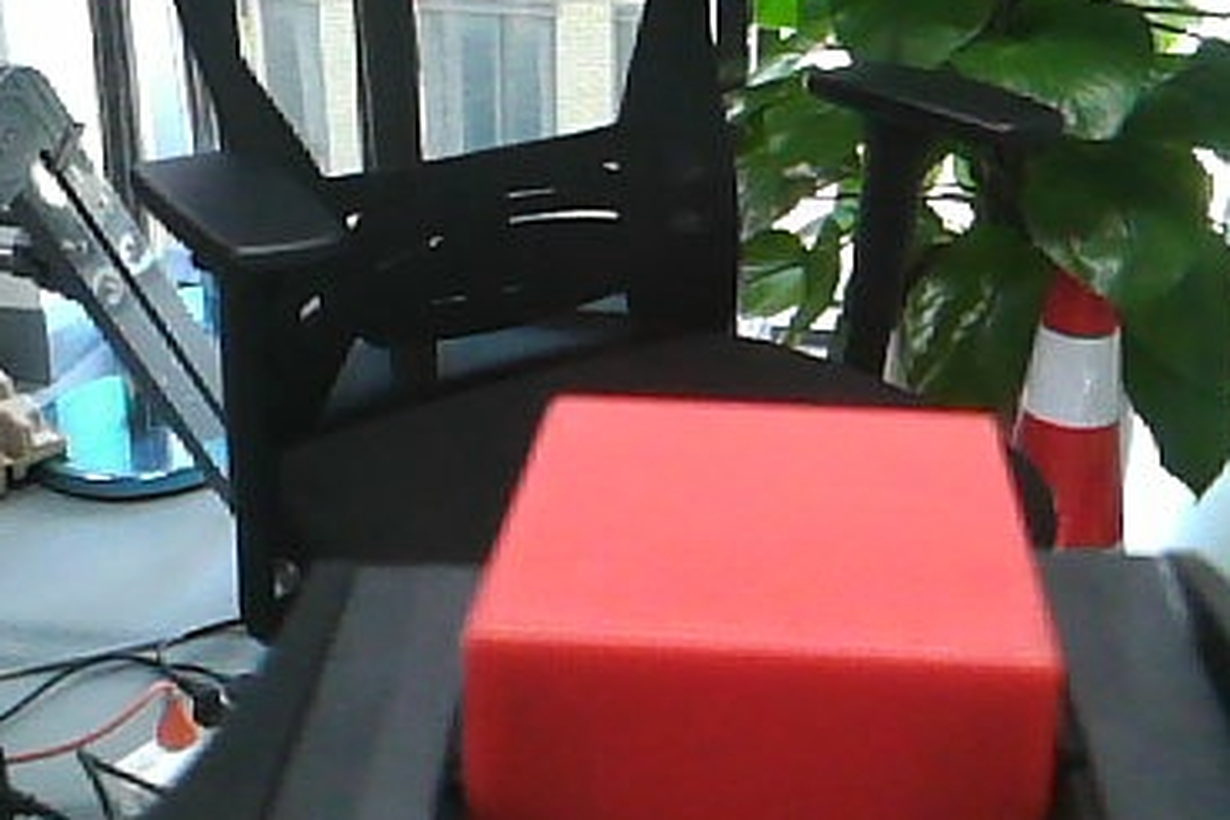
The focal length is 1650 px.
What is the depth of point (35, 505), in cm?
203.8
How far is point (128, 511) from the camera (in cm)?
202.5
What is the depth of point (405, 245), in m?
1.289
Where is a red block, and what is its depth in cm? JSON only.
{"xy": [761, 665], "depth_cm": 8.1}
